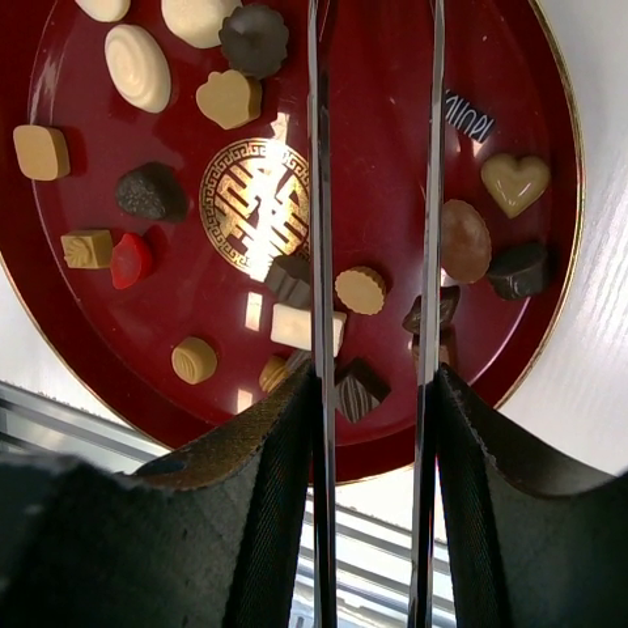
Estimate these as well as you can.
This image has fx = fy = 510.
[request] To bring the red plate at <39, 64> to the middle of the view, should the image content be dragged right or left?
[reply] right
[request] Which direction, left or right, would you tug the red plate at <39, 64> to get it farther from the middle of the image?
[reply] left
